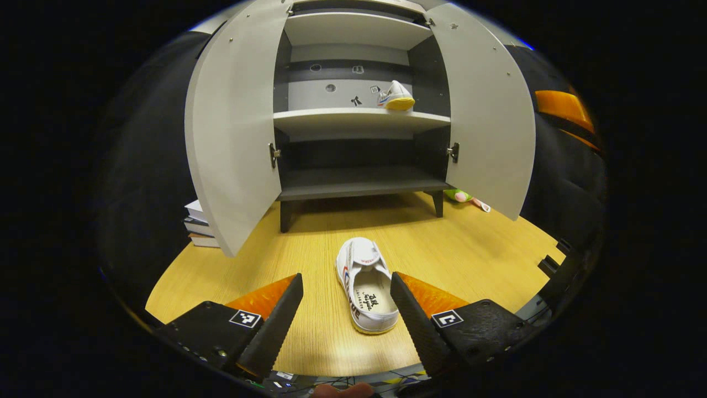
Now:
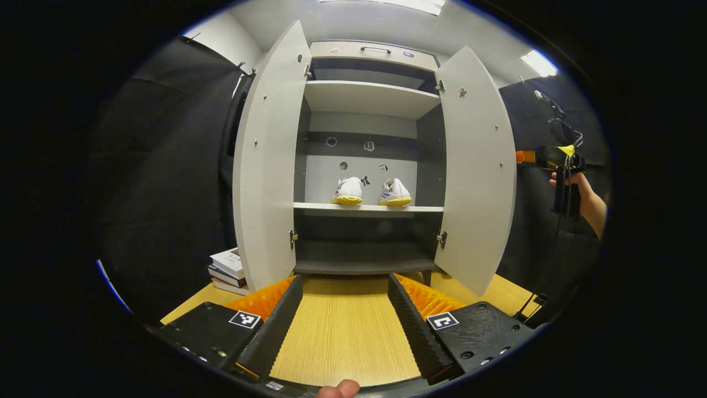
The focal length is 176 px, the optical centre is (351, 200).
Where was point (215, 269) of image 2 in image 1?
[191, 221]
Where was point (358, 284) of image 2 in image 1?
[361, 217]
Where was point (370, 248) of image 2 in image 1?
[369, 173]
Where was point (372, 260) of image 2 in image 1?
[375, 182]
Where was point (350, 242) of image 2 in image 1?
[344, 170]
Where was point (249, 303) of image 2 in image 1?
on the gripper
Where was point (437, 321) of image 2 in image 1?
on the gripper
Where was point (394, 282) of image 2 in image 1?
on the gripper
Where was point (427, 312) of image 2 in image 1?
on the gripper
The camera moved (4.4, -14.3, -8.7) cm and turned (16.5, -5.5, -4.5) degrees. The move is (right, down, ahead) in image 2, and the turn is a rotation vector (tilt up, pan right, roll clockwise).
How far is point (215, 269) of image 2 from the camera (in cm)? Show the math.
In image 1: (191, 221)
Lens distortion: too large to triangulate
Depth by eye ~ 44.4 cm
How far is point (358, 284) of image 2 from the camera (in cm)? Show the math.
In image 1: (361, 217)
Lens distortion: too large to triangulate
Depth by eye ~ 59.4 cm
